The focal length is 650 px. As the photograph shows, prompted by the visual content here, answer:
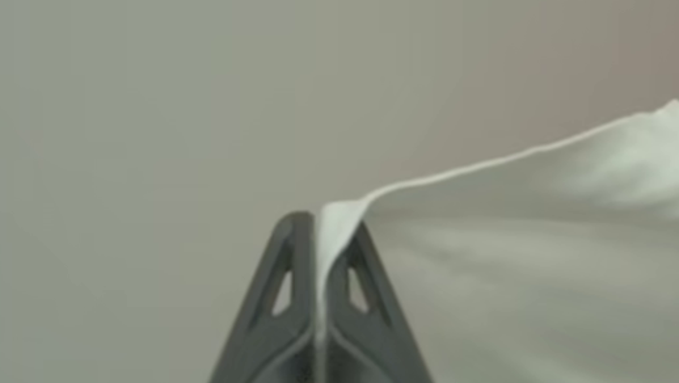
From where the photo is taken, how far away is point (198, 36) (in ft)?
0.91

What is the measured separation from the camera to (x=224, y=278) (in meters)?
0.31

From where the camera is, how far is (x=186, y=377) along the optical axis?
1.097 feet

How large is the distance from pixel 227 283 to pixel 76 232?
80 millimetres

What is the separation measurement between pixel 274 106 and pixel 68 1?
11.2cm

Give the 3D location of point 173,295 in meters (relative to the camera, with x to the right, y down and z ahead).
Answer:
(-0.083, 0.052, 0.318)

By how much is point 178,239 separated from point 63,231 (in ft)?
0.20

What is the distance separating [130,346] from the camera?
332 mm

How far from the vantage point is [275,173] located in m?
0.28

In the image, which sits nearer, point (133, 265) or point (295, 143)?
point (295, 143)

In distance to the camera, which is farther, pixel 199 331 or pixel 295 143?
pixel 199 331

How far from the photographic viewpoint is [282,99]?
274mm

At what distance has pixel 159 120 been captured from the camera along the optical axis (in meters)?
0.29

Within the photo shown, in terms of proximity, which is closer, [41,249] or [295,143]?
[295,143]

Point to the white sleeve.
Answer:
(608, 329)

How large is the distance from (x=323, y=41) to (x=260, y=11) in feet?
0.10

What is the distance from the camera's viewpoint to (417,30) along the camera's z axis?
0.886 feet

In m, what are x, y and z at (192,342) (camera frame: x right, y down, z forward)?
(-0.076, 0.078, 0.328)
